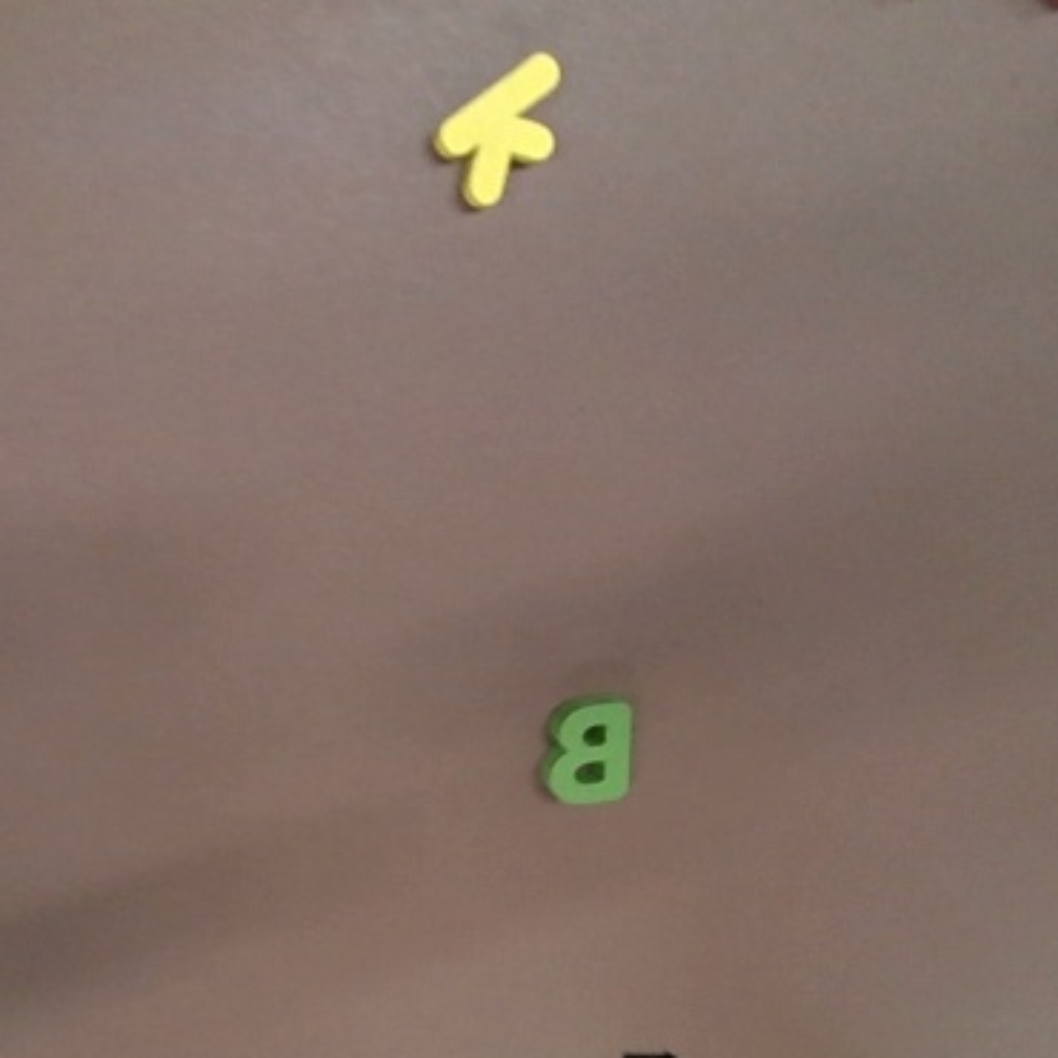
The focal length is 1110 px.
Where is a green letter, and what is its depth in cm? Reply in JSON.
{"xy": [590, 730], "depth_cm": 32.7}
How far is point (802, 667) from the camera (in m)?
0.338
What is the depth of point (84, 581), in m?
0.286
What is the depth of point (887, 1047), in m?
0.392
